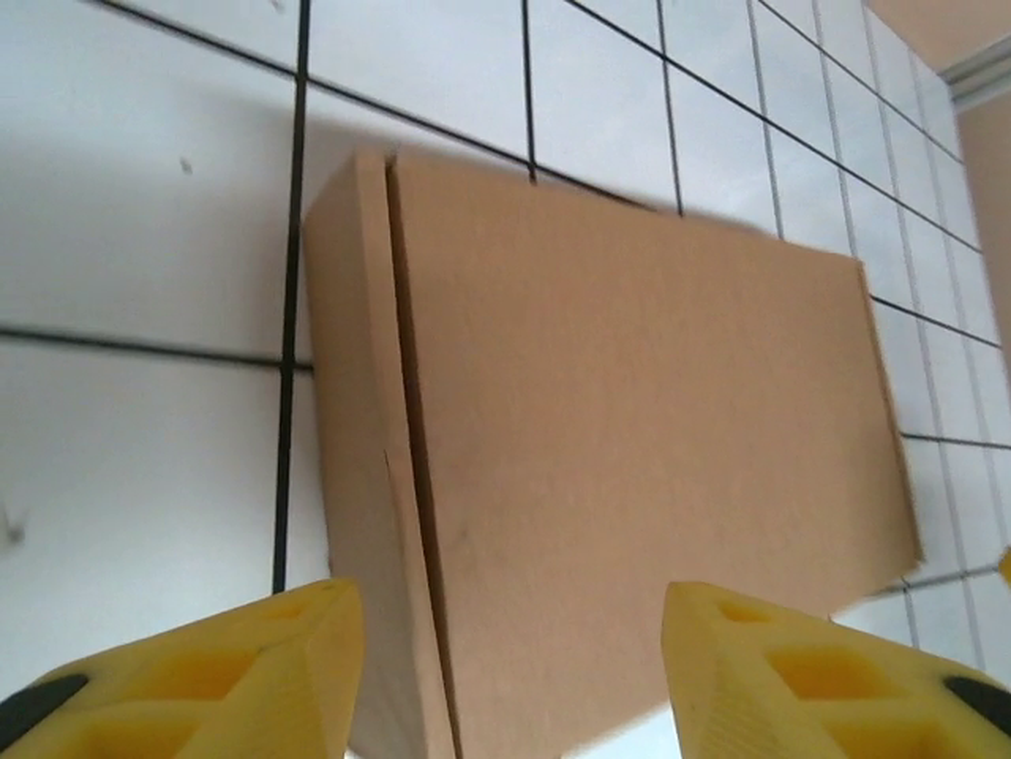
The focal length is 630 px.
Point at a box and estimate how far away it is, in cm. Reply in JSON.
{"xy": [588, 402], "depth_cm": 18.8}
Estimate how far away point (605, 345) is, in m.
0.198
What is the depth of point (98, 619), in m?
0.150
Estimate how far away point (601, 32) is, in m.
0.316
